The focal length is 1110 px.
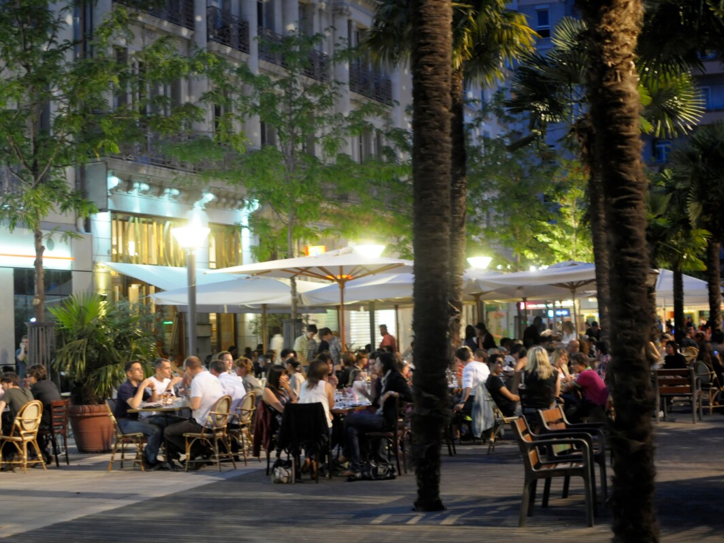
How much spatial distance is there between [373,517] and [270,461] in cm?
562

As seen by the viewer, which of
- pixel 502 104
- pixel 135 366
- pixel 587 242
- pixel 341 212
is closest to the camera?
pixel 135 366

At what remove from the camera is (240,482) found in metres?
13.1

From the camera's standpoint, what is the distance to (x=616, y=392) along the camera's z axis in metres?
6.90

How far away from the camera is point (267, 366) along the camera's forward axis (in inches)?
824

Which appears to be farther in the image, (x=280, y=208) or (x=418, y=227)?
(x=280, y=208)

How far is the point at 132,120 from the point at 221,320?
557 inches

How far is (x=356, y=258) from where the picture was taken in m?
19.5

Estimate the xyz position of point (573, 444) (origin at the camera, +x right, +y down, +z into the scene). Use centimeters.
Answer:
(179, 146, 938)

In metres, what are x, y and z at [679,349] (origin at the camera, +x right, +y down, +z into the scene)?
(7.25, 1.79, 25.33)

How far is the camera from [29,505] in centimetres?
1148

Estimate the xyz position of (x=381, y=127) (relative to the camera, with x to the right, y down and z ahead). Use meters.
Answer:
(0.70, -5.34, 41.00)

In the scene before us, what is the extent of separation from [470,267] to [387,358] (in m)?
15.5

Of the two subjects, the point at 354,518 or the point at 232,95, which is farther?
the point at 232,95

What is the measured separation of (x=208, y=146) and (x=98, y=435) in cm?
1080

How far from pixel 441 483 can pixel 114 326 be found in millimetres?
8675

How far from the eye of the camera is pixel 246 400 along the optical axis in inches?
608

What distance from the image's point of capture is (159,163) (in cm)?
2961

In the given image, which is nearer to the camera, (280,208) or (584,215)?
(280,208)

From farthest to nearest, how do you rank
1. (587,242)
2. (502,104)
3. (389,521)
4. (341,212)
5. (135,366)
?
(587,242), (341,212), (502,104), (135,366), (389,521)

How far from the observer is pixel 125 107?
19.8 meters

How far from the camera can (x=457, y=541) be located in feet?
28.2

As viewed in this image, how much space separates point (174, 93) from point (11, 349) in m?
9.46
